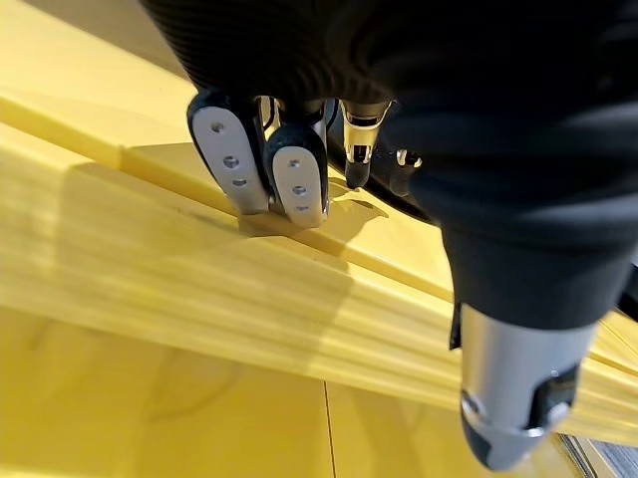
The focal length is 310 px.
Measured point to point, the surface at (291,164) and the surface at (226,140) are 20 millimetres apart.
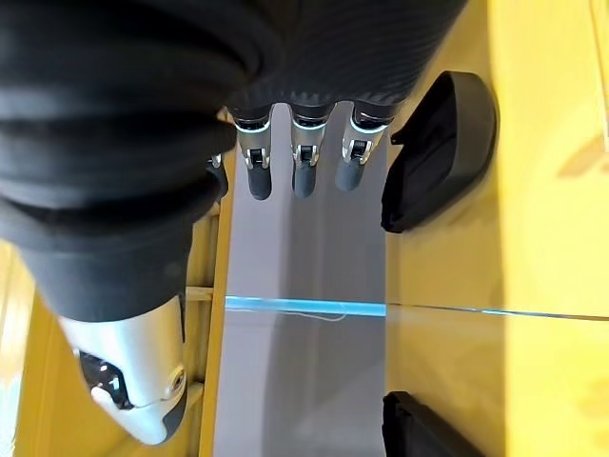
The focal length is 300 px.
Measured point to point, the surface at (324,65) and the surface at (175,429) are 112 millimetres apart.
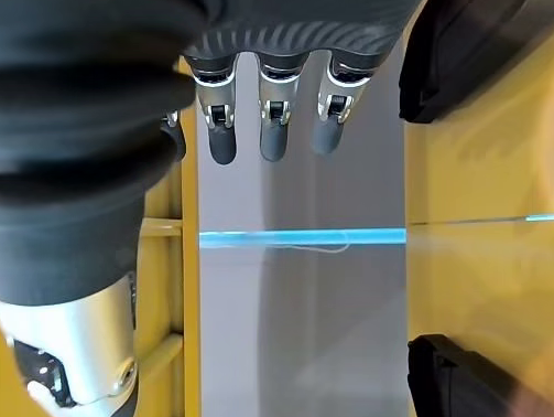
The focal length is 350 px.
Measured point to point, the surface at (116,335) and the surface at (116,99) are 50 millimetres apart.
